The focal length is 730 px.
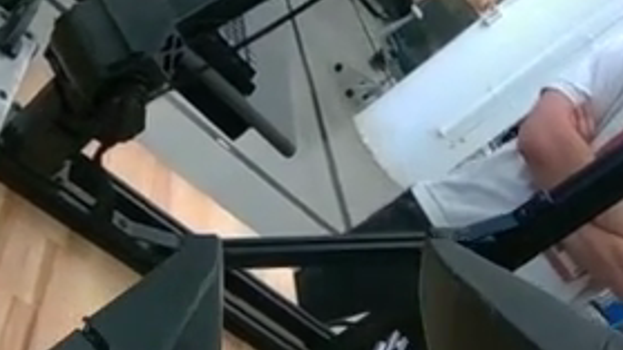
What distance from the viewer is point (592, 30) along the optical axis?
4.05m

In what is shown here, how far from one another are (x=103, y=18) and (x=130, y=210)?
20.0 centimetres

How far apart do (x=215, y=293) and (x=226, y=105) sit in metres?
0.79

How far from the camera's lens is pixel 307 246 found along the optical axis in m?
0.63

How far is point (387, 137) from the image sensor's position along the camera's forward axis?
4.52 m

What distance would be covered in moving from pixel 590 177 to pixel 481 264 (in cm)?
57.6

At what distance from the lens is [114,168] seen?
0.68m

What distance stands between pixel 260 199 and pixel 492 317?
2.93 meters

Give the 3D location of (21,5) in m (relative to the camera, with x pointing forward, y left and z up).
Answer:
(0.669, 0.280, 0.163)

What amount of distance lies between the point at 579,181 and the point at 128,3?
0.41 m

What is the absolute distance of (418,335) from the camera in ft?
2.38

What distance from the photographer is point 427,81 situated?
441.1 centimetres

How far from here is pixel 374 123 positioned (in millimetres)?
4559

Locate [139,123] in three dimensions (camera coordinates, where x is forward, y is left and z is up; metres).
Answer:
(0.540, 0.131, 0.039)

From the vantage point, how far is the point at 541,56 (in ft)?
13.58

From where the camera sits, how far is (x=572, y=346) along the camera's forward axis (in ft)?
0.24

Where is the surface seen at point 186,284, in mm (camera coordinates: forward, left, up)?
(87, 15, -13)

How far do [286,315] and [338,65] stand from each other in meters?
4.46
